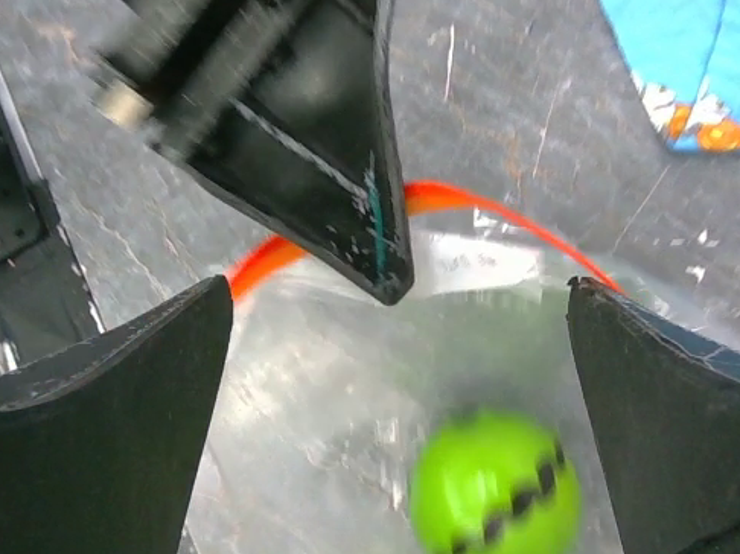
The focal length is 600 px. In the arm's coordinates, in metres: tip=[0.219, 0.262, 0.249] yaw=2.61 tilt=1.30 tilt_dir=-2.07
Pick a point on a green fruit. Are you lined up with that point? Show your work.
Green fruit: at (494, 501)
Spot straight below the gripper: (438, 396)
Error right in the image ≈ 0.026 m
Error up in the image ≈ -0.054 m
Image right, in the arm's axes = (cos(yaw), sin(yaw)) = (cos(2.61), sin(2.61)) = (-0.862, 0.507)
Image up, in the arm's axes = (-sin(yaw), cos(yaw)) = (-0.507, -0.862)
Move = error right * image right + error up * image up = 0.026 * (-0.862, 0.507) + (-0.054) * (-0.507, -0.862) = (0.005, 0.060) m
Target = tip + move = (0.219, 0.262) + (0.005, 0.060) = (0.224, 0.322) m
Length of the move = sqrt(0.005^2 + 0.060^2) = 0.060 m
Lined up (within 0.02 m)? 0.060 >= 0.02, so no
